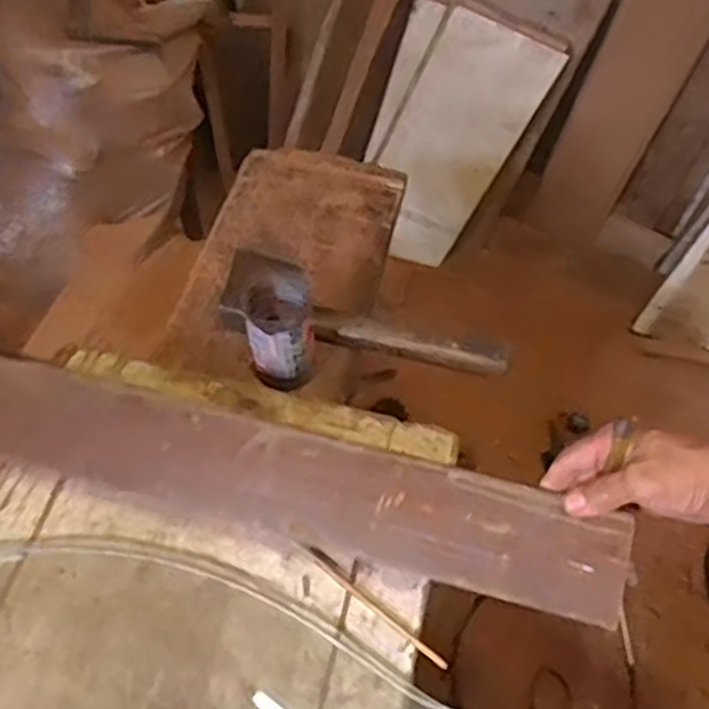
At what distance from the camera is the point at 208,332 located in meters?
0.83

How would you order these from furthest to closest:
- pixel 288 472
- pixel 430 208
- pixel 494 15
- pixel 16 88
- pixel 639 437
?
1. pixel 430 208
2. pixel 494 15
3. pixel 16 88
4. pixel 288 472
5. pixel 639 437

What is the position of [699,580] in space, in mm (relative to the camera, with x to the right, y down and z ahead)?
(673, 440, 1506)

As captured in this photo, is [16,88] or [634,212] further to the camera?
[634,212]

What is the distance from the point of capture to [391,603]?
667mm

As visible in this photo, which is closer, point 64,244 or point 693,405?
point 64,244

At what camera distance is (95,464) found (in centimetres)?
65.8

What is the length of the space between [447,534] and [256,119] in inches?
44.13

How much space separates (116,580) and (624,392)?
1.36 m

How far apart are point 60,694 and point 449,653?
0.85 m

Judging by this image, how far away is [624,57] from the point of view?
1.51 m

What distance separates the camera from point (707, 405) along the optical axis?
67.86 inches

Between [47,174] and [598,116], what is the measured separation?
111.8 cm

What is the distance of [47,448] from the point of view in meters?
0.66

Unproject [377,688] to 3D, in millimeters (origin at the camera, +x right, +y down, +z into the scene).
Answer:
(20, 262, 633)

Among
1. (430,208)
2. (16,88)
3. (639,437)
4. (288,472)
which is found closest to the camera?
(639,437)

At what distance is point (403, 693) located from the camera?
631 mm

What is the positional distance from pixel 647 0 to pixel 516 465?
946mm

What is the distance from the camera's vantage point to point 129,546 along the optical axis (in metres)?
0.69

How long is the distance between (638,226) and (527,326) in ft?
1.28

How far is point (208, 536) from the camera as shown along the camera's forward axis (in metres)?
0.69

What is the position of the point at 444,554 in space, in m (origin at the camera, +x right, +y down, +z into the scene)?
(0.070, 0.152, 0.604)

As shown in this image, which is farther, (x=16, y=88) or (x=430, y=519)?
(x=16, y=88)
